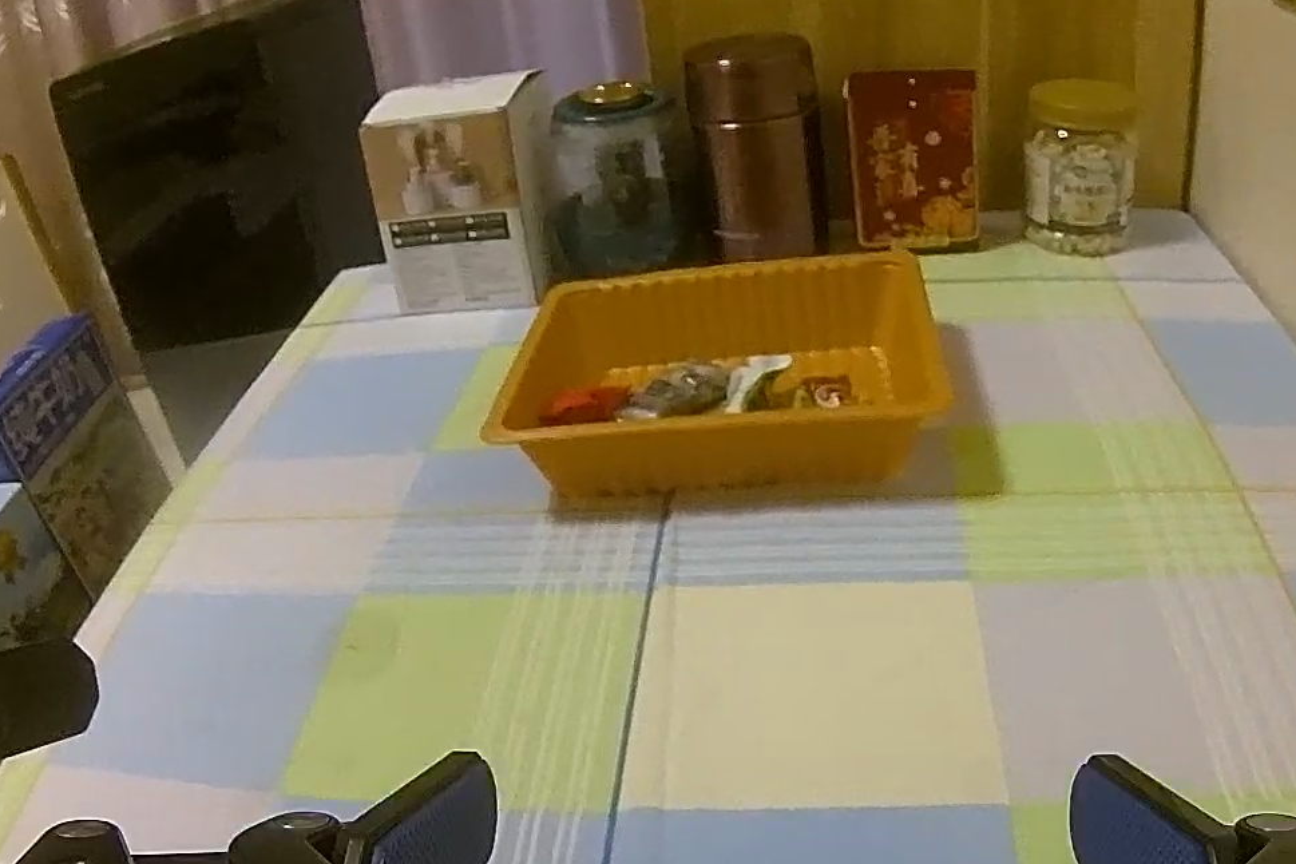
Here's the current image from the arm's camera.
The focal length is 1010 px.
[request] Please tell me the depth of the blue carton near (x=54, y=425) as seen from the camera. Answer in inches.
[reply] 35.4 inches
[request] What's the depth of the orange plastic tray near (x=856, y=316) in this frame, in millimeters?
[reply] 718 millimeters
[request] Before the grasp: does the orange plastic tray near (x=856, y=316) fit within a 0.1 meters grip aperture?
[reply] nope
